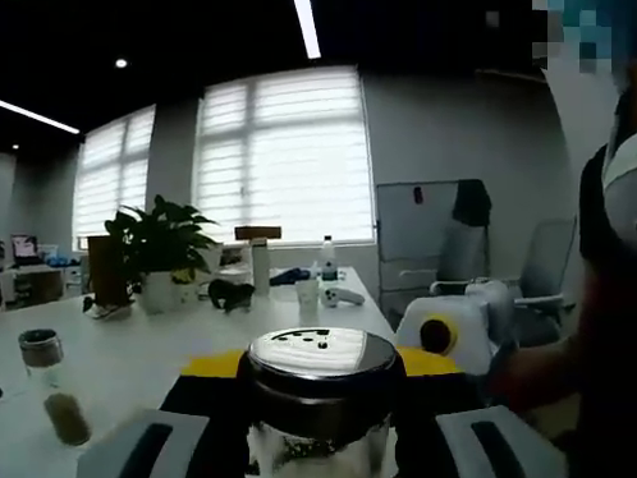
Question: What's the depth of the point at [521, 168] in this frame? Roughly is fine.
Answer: Depth: 198 centimetres.

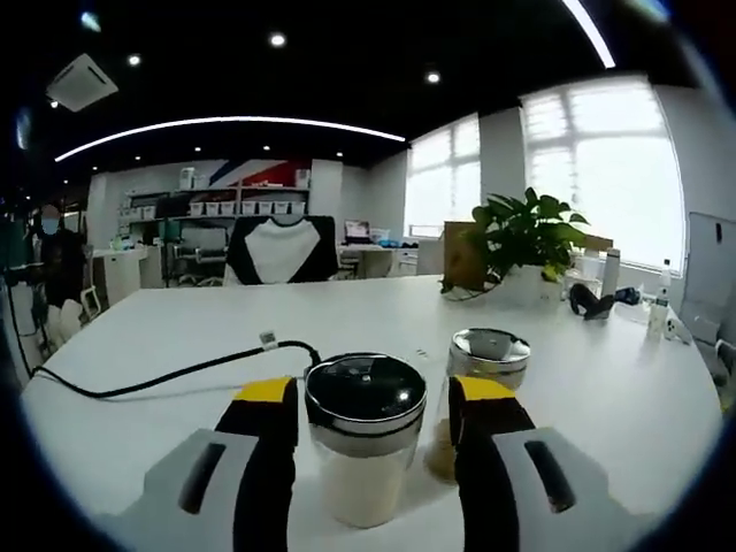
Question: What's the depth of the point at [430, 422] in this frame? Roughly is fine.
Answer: Depth: 21 centimetres.

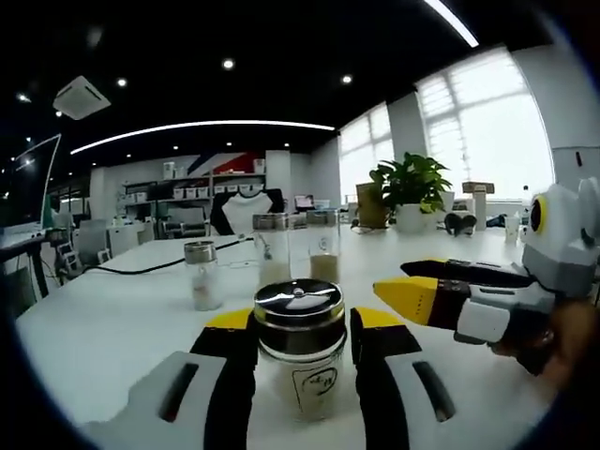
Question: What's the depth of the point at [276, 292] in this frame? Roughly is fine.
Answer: Depth: 10 centimetres.

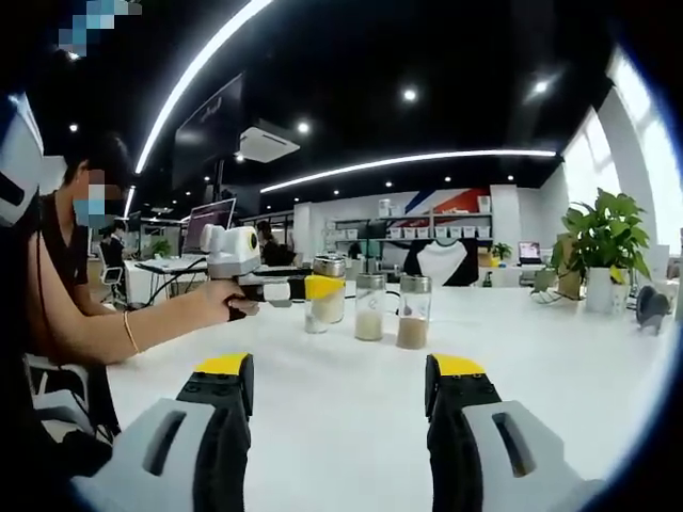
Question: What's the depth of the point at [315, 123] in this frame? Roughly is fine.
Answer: Depth: 291 centimetres.

